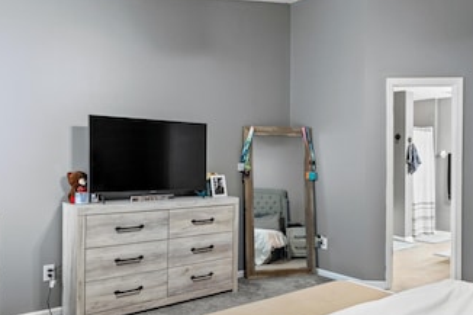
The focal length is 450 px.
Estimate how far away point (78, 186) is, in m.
3.525
